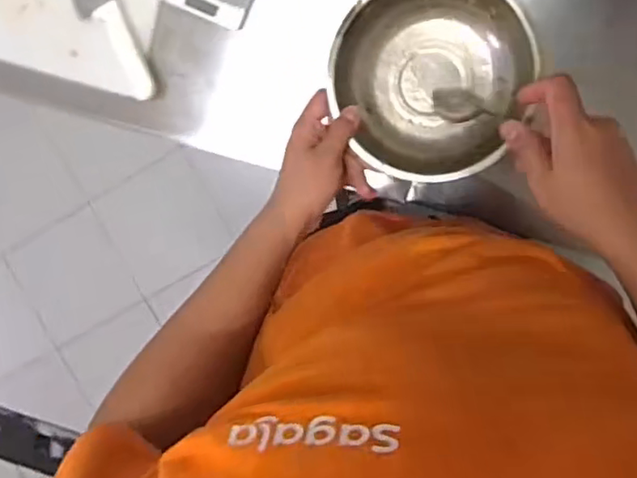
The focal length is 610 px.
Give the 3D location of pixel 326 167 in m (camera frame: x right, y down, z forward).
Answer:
(0.008, -0.071, 0.592)

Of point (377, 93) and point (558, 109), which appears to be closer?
point (558, 109)

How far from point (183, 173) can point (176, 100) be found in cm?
80.0

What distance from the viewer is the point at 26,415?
5.563 feet

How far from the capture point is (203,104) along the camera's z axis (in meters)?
0.79

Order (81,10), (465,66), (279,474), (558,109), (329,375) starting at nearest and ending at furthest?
1. (279,474)
2. (329,375)
3. (558,109)
4. (465,66)
5. (81,10)

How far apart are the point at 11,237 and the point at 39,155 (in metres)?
0.25

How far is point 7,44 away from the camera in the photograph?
2.455 feet

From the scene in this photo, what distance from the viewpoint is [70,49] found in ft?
2.47

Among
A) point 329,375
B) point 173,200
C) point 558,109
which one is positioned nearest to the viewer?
point 329,375

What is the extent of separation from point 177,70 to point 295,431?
0.60 metres

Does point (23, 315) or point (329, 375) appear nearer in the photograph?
point (329, 375)

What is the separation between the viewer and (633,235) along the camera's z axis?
18.00 inches

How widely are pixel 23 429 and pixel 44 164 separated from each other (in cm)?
73.9

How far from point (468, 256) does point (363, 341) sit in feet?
0.53

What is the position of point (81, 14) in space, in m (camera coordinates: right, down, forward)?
(-0.290, -0.274, 0.723)

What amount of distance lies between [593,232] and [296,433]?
303 mm

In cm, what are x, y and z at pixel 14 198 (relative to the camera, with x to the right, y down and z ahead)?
(-85.2, -11.6, 169.0)

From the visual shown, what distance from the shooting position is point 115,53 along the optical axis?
2.403 feet

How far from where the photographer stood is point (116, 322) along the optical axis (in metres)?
1.66

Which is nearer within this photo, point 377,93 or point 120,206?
point 377,93

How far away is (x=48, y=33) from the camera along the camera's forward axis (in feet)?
2.48

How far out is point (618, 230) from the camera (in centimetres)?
45.9
